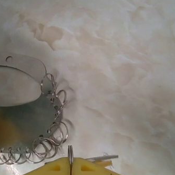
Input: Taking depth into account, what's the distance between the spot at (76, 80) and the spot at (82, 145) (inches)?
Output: ~2.7 inches
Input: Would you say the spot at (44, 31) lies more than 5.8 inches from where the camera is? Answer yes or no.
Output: Yes.
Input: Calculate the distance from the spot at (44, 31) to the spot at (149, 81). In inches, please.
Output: Around 5.5 inches, point to point.
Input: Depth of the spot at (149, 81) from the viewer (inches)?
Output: It's about 8.4 inches away.
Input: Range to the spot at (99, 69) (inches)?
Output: Around 9.0 inches.
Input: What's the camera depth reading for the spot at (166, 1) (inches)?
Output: Estimated at 9.3 inches.
